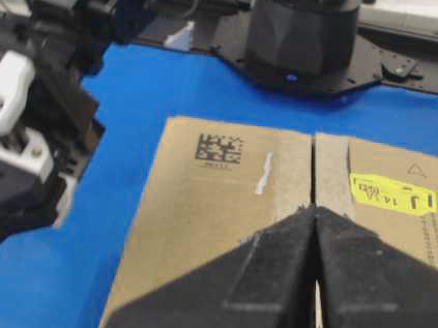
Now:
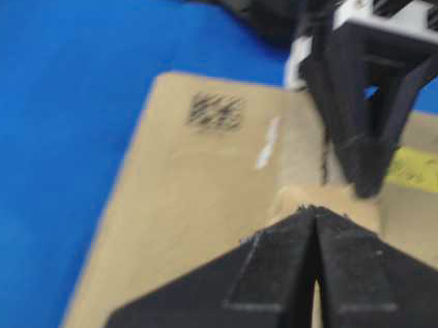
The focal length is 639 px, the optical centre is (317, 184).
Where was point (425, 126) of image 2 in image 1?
[398, 159]
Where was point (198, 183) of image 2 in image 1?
[205, 207]
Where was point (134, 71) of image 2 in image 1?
[142, 116]
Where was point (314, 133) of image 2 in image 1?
[303, 166]
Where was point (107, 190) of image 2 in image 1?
[121, 220]
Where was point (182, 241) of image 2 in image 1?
[194, 254]
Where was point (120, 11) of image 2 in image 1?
[128, 63]
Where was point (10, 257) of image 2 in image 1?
[38, 278]
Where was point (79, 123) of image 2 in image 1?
[94, 162]
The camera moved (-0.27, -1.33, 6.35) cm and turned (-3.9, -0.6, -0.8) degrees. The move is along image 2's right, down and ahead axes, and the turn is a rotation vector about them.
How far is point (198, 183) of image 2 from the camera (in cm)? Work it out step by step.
In image 1: (205, 207)
Lens distortion: small
With the camera's turn undone = (205, 207) rotated by (3.9, 0.6, 0.8) degrees = (212, 162)
Shift in y = 162 - 183 = -21 px
Pixels from centre = 162 - 184 = -22 px
Depth = (focal length * move down - pixels from centre * move ahead) / shift = (639 * (-1.33) - (-22) * 6.35) / (-21) = (-849.87 - (-139.7)) / (-21) = -710.17 / (-21) = 33.8 cm
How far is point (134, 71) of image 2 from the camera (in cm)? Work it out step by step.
In image 1: (142, 116)
Lens distortion: small
With the camera's turn undone = (142, 116) rotated by (3.9, 0.6, 0.8) degrees = (149, 69)
Shift in x = 149 - 134 = 15 px
Pixels from centre = 149 - 317 = -168 px
Depth = (focal length * move right - pixels from centre * move ahead) / shift = (639 * (-0.27) - (-168) * 6.35) / 15 = (-172.53 - (-1066.8)) / 15 = 894.27 / 15 = 59.6 cm
